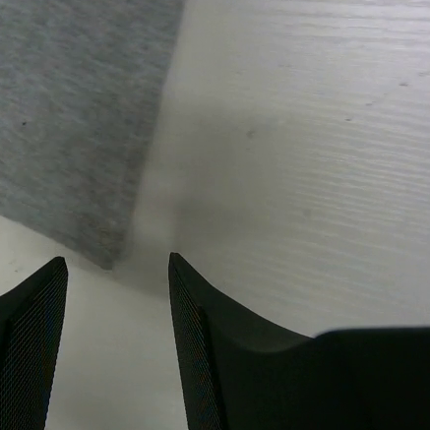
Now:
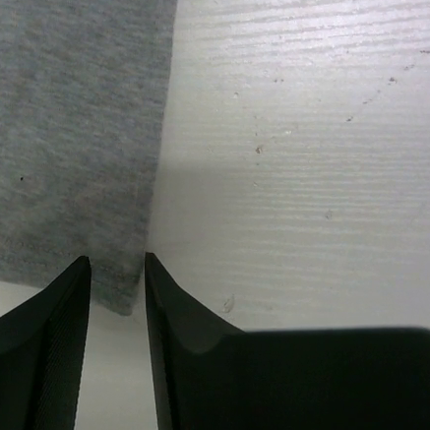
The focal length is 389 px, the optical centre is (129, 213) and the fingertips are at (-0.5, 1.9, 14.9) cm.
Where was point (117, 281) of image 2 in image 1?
[102, 236]
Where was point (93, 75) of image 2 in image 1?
[101, 30]
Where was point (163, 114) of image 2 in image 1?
[166, 77]
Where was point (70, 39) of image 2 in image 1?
out of view
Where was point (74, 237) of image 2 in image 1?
[68, 188]
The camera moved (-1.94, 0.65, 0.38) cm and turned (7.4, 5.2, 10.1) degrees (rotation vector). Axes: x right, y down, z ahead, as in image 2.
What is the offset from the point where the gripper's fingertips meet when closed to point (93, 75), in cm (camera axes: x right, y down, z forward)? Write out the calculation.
Match in image 1: (101, 30)
Lens distortion: small
Corrected for the turn = (101, 30) rotated by (-7.4, -5.2, -10.1) degrees = (41, 96)
Shift in x = 41 - 93 = -52 px
Pixels from centre = 41 - 129 = -88 px
Depth = (focal length * move right - pixels from centre * move ahead) / shift = (389 * (-1.94) - (-88) * 0.38) / (-52) = (-754.66 - (-33.44)) / (-52) = -721.22 / (-52) = 13.9 cm
Right of the camera = (x - centre x) * depth / focal length = (93 - 129) * 13.9 / 389 = -1.3 cm
Down from the camera = (y - centre y) * depth / focal length = (75 - 213) * 13.9 / 389 = -4.9 cm
From the fingertips = (right, down, depth) - fingertips = (-1.3, -4.9, 13.9) - (-0.5, 1.9, 14.9) = (-0.8, -6.8, -1.0) cm
Between the fingers? no
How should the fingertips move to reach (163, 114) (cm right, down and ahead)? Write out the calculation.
Match in image 1: (166, 77)
Lens distortion: small
Corrected for the turn = (166, 77) rotated by (-7.4, -5.2, -10.1) degrees = (111, 130)
Shift in x = 111 - 163 = -52 px
Pixels from centre = 111 - 129 = -18 px
Depth = (focal length * move right - pixels from centre * move ahead) / shift = (389 * (-1.94) - (-18) * 0.38) / (-52) = (-754.66 - (-6.84)) / (-52) = -747.82 / (-52) = 14.4 cm
Right of the camera = (x - centre x) * depth / focal length = (163 - 129) * 14.4 / 389 = 1.3 cm
Down from the camera = (y - centre y) * depth / focal length = (114 - 213) * 14.4 / 389 = -3.7 cm
From the fingertips = (right, down, depth) - fingertips = (1.3, -3.7, 14.4) - (-0.5, 1.9, 14.9) = (1.8, -5.6, -0.5) cm
Between the fingers? no
